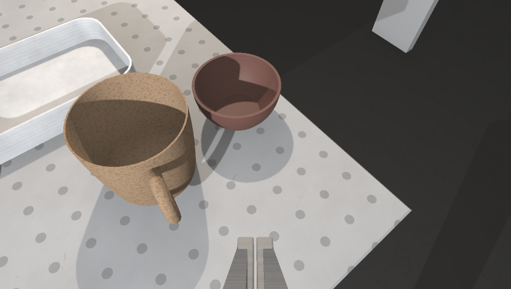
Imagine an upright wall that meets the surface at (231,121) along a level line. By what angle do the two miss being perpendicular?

86°

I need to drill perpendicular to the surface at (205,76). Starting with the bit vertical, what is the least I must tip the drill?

79°

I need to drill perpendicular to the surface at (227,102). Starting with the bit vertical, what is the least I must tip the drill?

0°

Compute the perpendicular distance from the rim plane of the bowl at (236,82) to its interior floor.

3.9 cm

